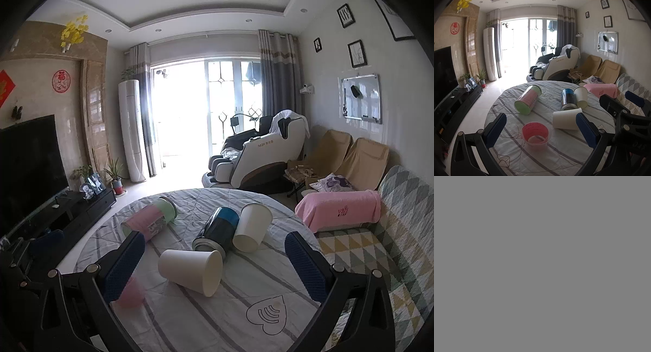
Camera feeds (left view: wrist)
depth to the pink towel at pixel (338, 213): 2.4 feet
the massage chair at pixel (266, 156) distance from lens: 5.8 feet
the spot at pixel (298, 106) distance from lens: 7.4 feet
